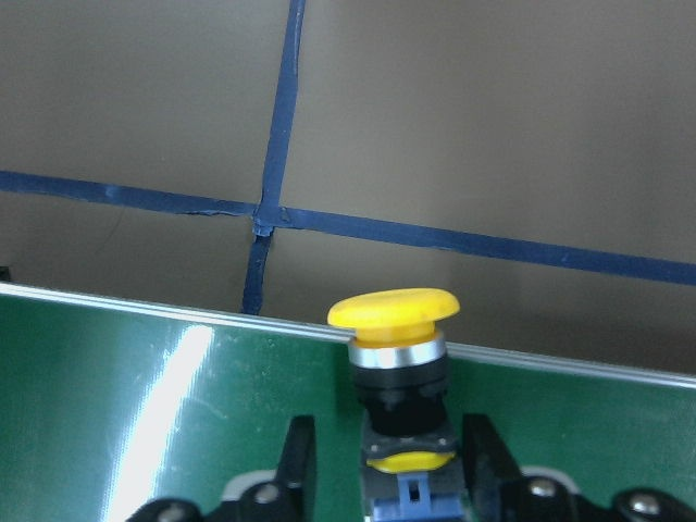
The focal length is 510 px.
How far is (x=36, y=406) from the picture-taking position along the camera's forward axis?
179mm

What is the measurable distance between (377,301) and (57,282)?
18.3cm

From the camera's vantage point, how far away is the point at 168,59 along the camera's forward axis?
0.251 meters

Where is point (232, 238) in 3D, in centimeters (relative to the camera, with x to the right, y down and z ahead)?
(-5.8, -1.1, 24.8)

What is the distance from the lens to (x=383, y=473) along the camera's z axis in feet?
0.476

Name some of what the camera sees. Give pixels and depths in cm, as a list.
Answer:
- yellow button [394, 326]: 14.8 cm

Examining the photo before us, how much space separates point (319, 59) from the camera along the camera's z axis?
0.811 feet

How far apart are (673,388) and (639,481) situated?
0.033 meters

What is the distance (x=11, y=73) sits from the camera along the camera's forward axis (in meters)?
0.254

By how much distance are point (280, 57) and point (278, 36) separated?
10mm

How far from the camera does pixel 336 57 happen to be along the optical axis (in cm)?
24.7

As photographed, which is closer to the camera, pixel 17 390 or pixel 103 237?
pixel 17 390

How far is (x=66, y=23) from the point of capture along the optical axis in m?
0.253

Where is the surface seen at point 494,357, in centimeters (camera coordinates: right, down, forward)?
(5.0, 3.3, 17.4)

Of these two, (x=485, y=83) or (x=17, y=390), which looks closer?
(x=17, y=390)

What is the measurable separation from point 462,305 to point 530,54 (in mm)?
124

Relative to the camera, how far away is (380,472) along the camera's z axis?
146 millimetres
